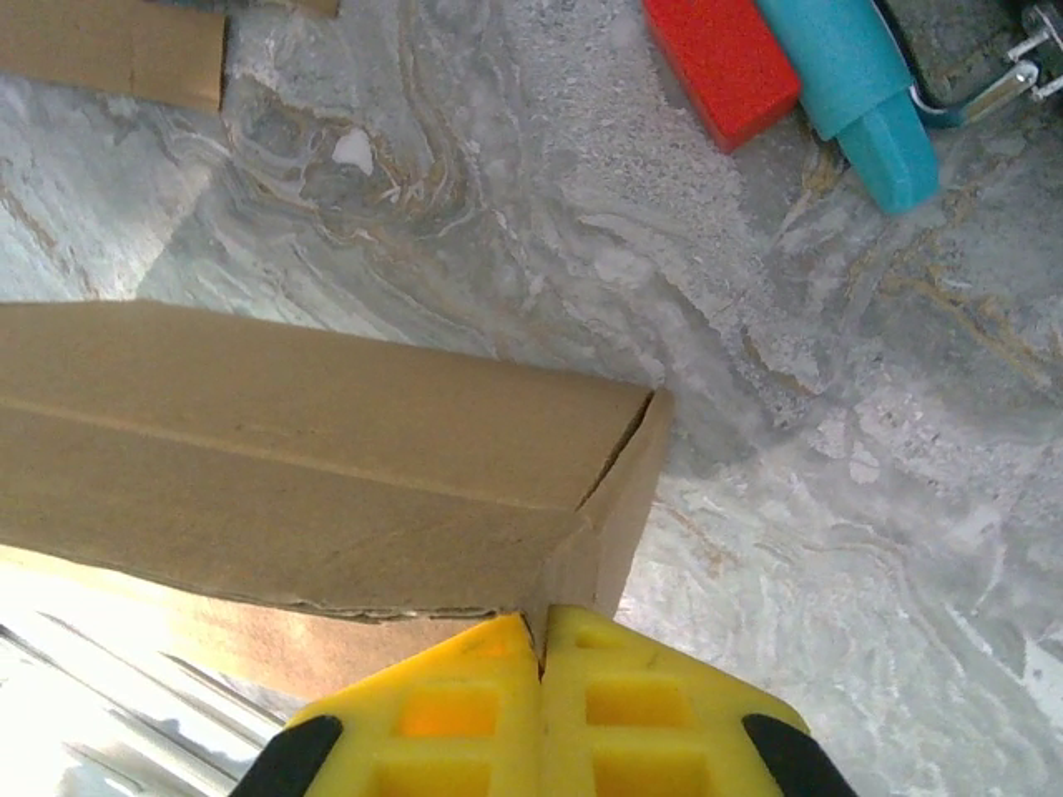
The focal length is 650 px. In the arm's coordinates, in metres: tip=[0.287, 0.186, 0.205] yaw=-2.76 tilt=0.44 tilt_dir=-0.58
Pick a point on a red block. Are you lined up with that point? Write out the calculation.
Red block: at (721, 48)
Spot straight below the gripper: (652, 442)
Offset right in the image ≈ 0.027 m
Offset up in the image ≈ 0.143 m
Image right, in the arm's axes = (cos(yaw), sin(yaw)) = (cos(-2.76), sin(-2.76)) = (-0.928, -0.372)
Image up, in the arm's axes = (-sin(yaw), cos(yaw)) = (0.372, -0.928)
Move = offset right × image right + offset up × image up = 0.027 × (-0.928, -0.372) + 0.143 × (0.372, -0.928) = (0.028, -0.143) m
Target = tip + move = (0.287, 0.186) + (0.028, -0.143) = (0.315, 0.043) m
Distance to move = √(0.028² + (-0.143)²) = 0.146 m
Lined up (within 0.02 m)? 0.146 ≥ 0.02, so no
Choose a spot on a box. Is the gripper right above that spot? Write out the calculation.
Box: at (153, 50)
Spot straight below the gripper: (652, 442)
Offset right in the image ≈ -0.233 m
Offset up in the image ≈ 0.188 m
Image right, in the arm's axes = (cos(yaw), sin(yaw)) = (cos(-2.76), sin(-2.76)) = (-0.928, -0.372)
Image up, in the arm's axes = (-sin(yaw), cos(yaw)) = (0.372, -0.928)
Move = offset right × image right + offset up × image up = -0.233 × (-0.928, -0.372) + 0.188 × (0.372, -0.928) = (0.286, -0.088) m
Target = tip + move = (0.287, 0.186) + (0.286, -0.088) = (0.573, 0.098) m
Distance to move = √(0.286² + (-0.088)²) = 0.299 m
Lined up (within 0.02 m)? 0.299 ≥ 0.02, so no
